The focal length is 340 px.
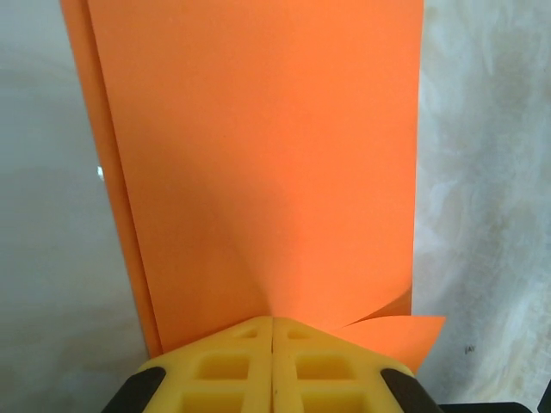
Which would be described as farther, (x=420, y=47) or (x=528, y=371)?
(x=528, y=371)

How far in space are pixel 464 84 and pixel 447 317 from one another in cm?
10.6

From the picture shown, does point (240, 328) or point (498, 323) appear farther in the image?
point (498, 323)

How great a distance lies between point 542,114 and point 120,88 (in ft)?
0.739

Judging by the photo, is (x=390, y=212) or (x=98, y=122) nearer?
(x=98, y=122)

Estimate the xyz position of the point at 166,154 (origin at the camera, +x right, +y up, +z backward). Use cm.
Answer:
(-2.1, 1.1, -7.0)

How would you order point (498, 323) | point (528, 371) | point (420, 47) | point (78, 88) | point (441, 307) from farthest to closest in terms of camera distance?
point (528, 371) > point (498, 323) > point (441, 307) > point (420, 47) > point (78, 88)

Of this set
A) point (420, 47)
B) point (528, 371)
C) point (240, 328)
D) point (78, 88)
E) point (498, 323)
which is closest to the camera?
point (78, 88)

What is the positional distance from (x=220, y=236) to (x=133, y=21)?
4.7 cm

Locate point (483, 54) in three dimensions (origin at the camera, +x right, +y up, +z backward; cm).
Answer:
(8.9, 6.4, -13.9)

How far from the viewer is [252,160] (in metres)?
0.083

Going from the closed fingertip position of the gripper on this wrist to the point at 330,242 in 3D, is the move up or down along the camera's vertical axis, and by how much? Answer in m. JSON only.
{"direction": "up", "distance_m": 0.024}

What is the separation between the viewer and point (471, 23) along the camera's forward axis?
129 millimetres

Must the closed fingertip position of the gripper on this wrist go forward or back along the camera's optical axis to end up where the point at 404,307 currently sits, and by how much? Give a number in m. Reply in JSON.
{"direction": "forward", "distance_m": 0.043}

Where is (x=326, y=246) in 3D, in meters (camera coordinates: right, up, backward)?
(0.017, -0.011, -0.103)

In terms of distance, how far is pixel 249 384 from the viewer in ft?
0.194

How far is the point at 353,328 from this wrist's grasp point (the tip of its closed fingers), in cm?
3.9

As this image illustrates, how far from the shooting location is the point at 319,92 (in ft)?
0.299

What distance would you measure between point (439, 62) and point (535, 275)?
0.197 meters

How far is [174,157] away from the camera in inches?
2.80

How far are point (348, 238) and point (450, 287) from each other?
3.26 inches

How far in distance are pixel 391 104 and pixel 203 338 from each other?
3.53 inches

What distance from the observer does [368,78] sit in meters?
0.101

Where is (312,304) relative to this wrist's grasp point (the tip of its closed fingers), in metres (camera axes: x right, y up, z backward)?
(0.012, 0.005, -0.010)

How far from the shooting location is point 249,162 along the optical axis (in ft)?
0.270

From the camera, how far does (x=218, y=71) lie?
7.3cm

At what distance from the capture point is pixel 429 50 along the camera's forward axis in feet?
0.382
